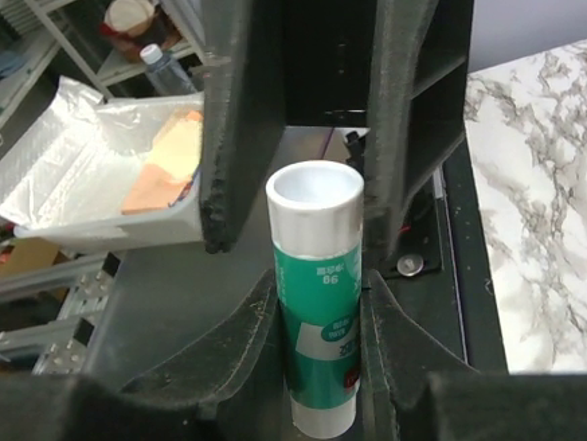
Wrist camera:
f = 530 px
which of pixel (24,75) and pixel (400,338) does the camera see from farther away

Pixel (24,75).

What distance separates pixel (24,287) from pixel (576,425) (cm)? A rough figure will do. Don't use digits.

Ninety-seven centimetres.

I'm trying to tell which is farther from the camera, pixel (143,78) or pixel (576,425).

Pixel (143,78).

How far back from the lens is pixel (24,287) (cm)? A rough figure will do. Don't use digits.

Eighty-nine centimetres.

